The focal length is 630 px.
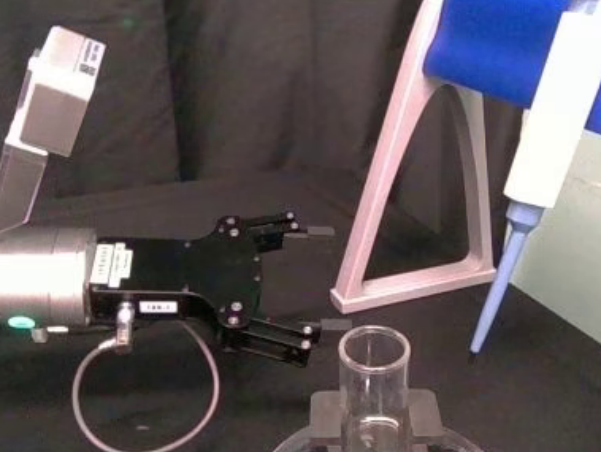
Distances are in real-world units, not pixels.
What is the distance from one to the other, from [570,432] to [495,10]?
29.3cm

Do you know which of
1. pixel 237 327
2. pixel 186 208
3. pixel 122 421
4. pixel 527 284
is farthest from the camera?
pixel 527 284

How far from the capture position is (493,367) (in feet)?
1.59

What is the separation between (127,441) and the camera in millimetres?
405

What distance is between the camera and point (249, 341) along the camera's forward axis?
363 millimetres

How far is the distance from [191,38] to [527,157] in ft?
1.74

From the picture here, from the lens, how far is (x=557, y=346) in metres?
0.51

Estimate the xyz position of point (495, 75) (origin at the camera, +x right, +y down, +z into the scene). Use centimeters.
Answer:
(13.1, -10.1, 41.1)

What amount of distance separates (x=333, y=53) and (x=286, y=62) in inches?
2.57

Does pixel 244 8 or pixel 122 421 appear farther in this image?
pixel 244 8

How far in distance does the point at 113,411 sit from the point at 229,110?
0.48m

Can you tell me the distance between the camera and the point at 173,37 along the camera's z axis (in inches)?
29.51

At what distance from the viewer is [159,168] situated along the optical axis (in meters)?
0.80

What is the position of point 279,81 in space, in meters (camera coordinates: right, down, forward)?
(-0.026, -0.190, 0.822)

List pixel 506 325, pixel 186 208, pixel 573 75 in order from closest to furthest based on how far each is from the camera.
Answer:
pixel 573 75
pixel 506 325
pixel 186 208

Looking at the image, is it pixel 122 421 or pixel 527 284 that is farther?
pixel 527 284

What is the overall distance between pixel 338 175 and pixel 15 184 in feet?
1.94

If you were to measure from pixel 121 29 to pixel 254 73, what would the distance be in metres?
0.17

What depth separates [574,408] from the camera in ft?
1.46

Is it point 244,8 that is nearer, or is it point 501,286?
point 501,286

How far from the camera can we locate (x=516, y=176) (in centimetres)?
34.1

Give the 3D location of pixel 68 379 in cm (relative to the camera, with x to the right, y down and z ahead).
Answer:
(-16.7, 11.1, 45.9)

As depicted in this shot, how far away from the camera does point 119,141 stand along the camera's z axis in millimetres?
769
